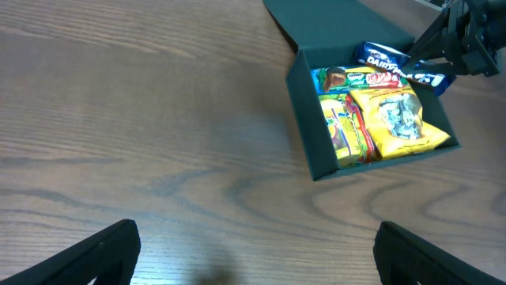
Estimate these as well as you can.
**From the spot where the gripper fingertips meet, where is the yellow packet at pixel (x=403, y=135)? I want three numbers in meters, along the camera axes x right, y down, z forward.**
(0.217, -0.044, 0.275)

